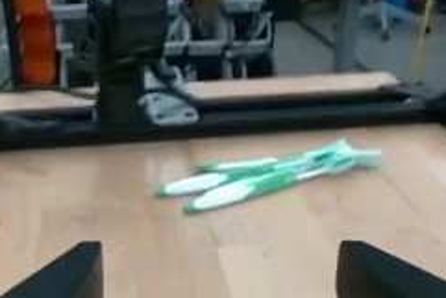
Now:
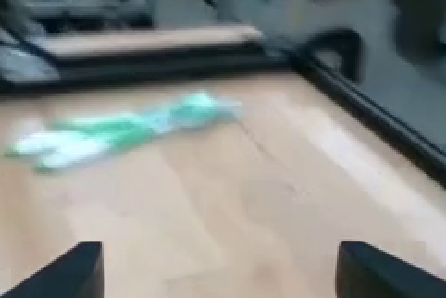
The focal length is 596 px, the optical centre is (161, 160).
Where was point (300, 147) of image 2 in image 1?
out of view
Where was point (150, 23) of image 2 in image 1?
[270, 63]
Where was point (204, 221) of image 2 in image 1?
hidden
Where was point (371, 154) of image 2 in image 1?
out of view
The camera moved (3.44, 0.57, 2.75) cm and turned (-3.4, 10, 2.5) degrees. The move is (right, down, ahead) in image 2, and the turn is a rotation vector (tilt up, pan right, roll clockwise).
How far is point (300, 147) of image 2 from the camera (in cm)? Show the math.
Match in image 1: out of view, so can't triangulate
Depth ≈ 54.6 cm
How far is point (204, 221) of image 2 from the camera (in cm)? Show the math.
Match in image 1: hidden, so can't triangulate
Depth ≈ 44.3 cm
